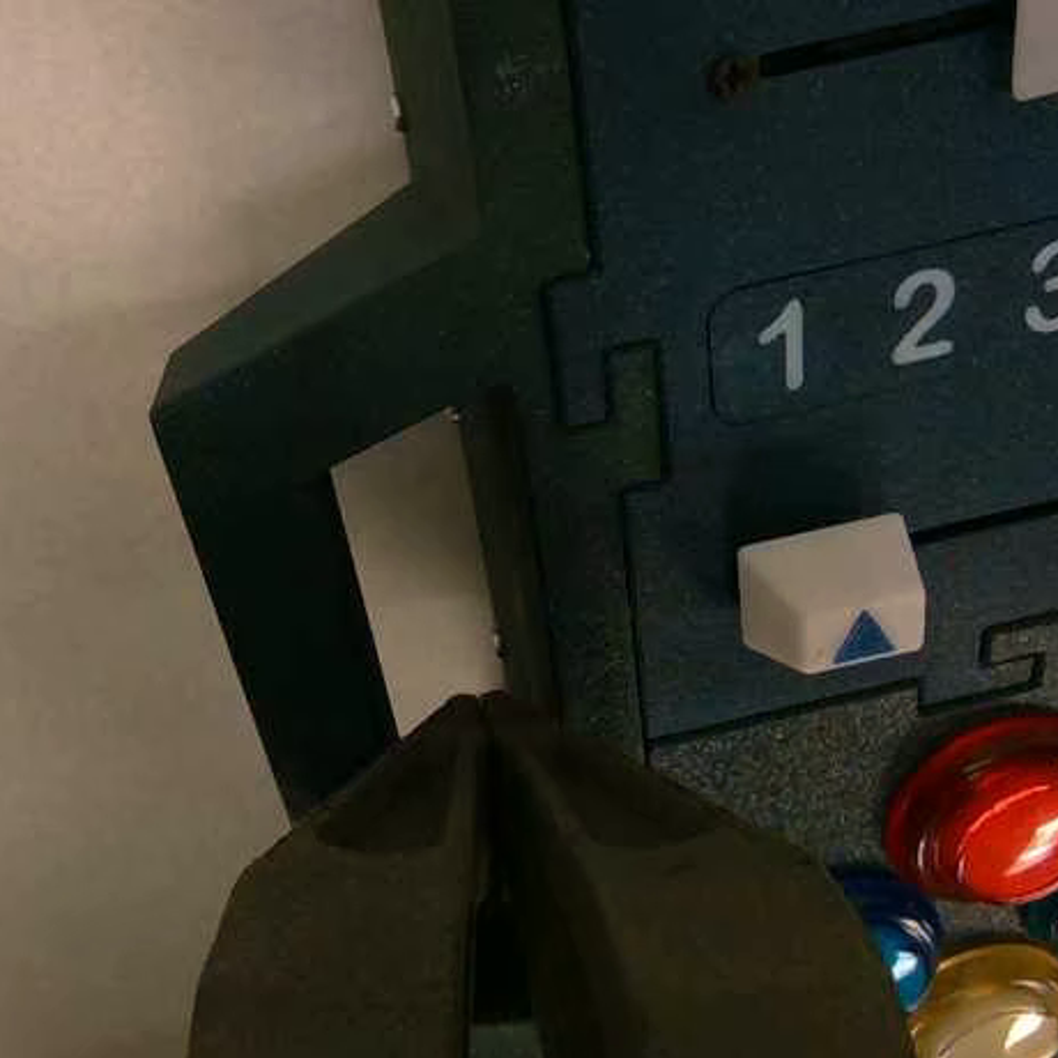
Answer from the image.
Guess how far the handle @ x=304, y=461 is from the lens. Roughly 10.6 cm
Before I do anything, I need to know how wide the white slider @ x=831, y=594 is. Roughly 2.0 cm
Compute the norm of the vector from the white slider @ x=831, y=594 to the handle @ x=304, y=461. Roughly 5.8 cm
